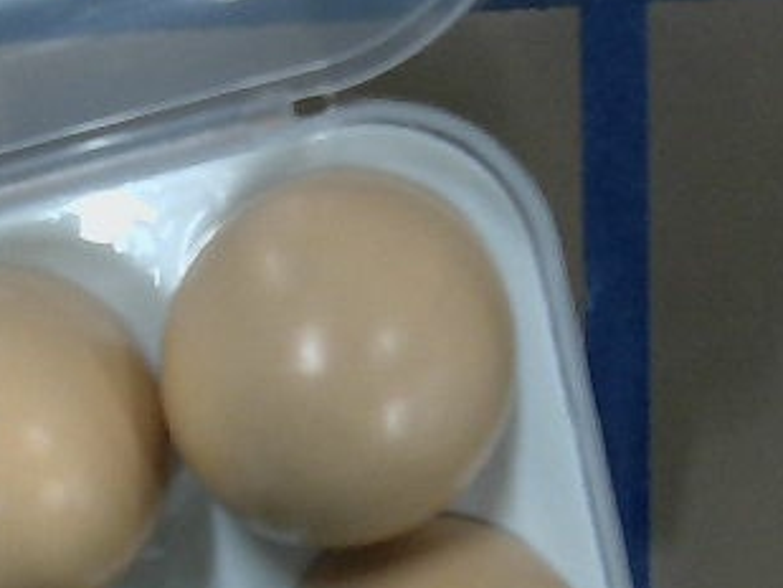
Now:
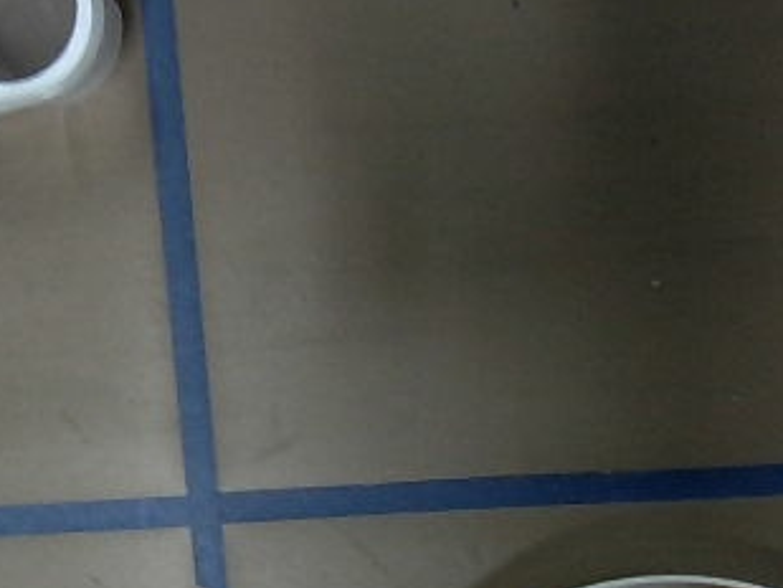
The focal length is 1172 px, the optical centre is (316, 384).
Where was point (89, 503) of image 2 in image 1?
out of view
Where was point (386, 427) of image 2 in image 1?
out of view
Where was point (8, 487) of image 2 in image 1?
out of view
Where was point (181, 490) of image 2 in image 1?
out of view
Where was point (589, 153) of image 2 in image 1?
out of view
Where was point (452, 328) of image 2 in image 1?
out of view
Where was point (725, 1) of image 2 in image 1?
out of view
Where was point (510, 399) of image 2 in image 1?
out of view
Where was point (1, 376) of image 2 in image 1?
out of view
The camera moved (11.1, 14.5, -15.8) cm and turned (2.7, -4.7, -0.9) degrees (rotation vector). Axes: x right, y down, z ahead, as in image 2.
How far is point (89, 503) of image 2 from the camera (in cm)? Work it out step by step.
Same point in image 1: out of view, so can't triangulate
Depth by eye ≈ 36.9 cm
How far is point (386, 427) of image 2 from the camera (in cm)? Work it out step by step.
Same point in image 1: out of view, so can't triangulate
Depth by eye ≈ 35.8 cm
